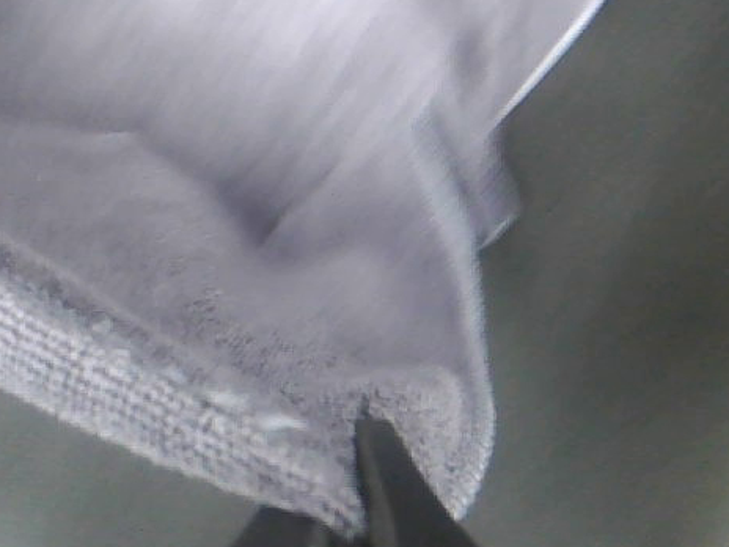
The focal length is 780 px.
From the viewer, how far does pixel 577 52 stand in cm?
35.8

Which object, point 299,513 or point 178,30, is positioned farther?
point 178,30

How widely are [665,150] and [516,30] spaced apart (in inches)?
3.34

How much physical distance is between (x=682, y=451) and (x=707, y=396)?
2.6 centimetres

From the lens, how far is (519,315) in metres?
0.354

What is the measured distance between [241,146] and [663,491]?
0.240 m

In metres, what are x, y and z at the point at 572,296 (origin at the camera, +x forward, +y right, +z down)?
(0.353, 0.092, 0.010)

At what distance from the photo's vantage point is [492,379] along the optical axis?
1.159 ft

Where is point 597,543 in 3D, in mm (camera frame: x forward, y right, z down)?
(347, 101, 117)

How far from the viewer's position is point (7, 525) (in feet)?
1.204

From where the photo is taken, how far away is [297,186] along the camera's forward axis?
357mm

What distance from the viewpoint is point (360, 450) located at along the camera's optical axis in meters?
0.106

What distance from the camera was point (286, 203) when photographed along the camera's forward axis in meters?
0.355

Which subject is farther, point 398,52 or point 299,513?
point 398,52

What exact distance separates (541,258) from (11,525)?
0.902ft

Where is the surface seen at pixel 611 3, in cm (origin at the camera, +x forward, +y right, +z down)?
(35.8, 11.1, -12.1)

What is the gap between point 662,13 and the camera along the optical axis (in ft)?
1.171

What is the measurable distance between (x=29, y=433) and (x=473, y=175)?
0.239 metres

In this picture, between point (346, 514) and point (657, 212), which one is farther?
point (657, 212)

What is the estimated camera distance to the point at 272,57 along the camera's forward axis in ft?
1.179

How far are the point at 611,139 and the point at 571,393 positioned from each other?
0.115 meters
